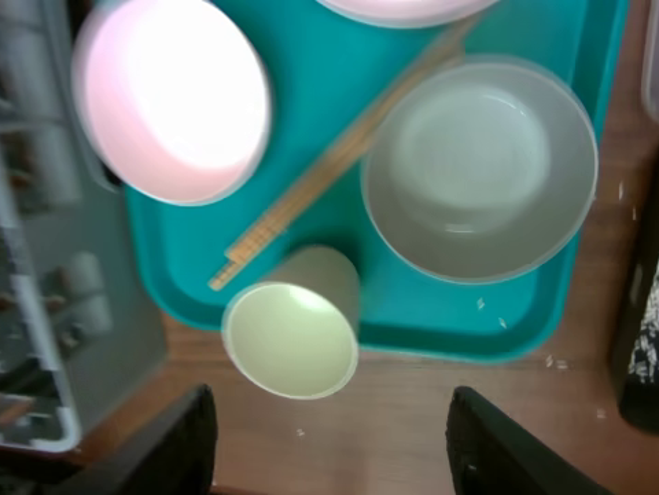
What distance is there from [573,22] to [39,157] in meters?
0.319

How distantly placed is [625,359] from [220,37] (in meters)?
0.323

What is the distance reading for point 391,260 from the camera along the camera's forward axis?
313 mm

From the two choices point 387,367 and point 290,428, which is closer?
point 387,367

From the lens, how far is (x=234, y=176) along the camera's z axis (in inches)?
10.62

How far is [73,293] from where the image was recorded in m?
0.291

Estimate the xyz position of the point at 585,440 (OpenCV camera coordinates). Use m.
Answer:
(0.193, 0.145, 0.333)

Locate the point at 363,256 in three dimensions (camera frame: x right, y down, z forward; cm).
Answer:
(2.4, 0.6, 31.6)

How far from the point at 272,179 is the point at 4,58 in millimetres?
166

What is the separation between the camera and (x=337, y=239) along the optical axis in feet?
1.038

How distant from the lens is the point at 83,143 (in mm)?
290

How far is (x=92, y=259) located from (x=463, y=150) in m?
0.256

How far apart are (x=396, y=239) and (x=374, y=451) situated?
21.3 cm

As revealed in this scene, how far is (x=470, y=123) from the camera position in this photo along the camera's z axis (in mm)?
268

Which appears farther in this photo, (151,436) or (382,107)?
(382,107)

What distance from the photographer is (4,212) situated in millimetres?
247

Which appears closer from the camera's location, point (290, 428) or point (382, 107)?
point (382, 107)

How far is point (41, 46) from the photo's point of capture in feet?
0.850

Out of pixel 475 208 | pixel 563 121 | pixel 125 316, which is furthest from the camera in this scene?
pixel 125 316

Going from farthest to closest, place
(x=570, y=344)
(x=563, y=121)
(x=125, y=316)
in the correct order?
1. (x=125, y=316)
2. (x=570, y=344)
3. (x=563, y=121)

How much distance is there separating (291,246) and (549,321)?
0.181 m

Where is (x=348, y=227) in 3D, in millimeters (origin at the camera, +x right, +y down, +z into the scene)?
(13, -14, 311)

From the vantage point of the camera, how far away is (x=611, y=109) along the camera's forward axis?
255mm
